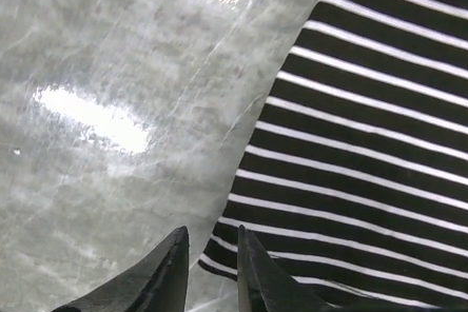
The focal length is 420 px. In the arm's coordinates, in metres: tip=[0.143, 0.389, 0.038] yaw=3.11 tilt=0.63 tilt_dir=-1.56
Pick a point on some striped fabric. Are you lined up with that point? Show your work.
Striped fabric: at (394, 180)
Where the gripper would land if lowered vertically: (216, 219)
Offset right in the picture ≈ 0.072 m
Offset up in the picture ≈ 0.017 m
Picture right, in the arm's axes = (cos(yaw), sin(yaw)) = (cos(3.11), sin(3.11)) = (-1.000, 0.032)
Picture up, in the arm's axes = (-sin(yaw), cos(yaw)) = (-0.032, -1.000)
Move = offset right × picture right + offset up × picture up = 0.072 × (-1.000, 0.032) + 0.017 × (-0.032, -1.000) = (-0.073, -0.015) m
Target = tip + move = (0.143, 0.389) + (-0.073, -0.015) = (0.070, 0.374) m
Length of the move = √((-0.073)² + (-0.015)²) = 0.075 m
Lined up (within 0.02 m)? 0.075 ≥ 0.02, so no
